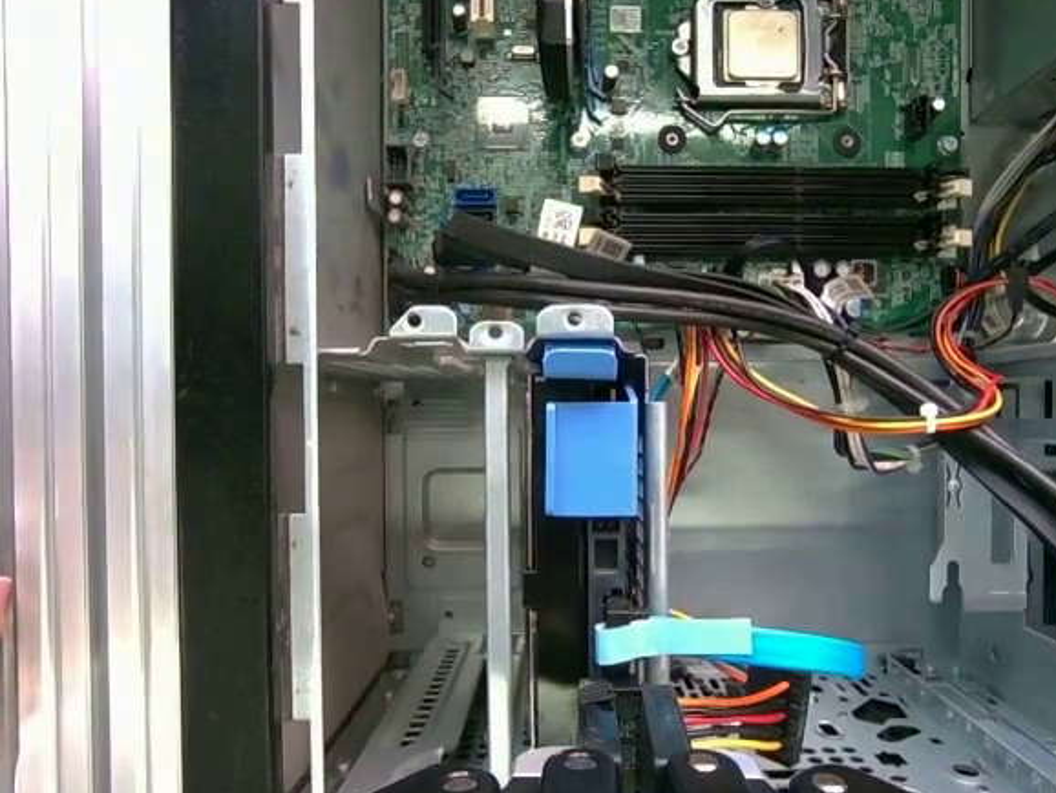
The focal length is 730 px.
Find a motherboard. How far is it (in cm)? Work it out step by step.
Pixel: (660, 121)
Edge pixels: (386, 154), (961, 154)
Span in the image = 961 - 386 = 575 px
Actual span: about 24.4 cm
Depth = focal length * actual span / span in the image = 730 * 24.4 / 575 = 31.0 cm
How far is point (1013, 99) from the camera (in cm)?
29.5
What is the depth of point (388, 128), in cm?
30.0
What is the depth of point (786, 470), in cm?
32.6
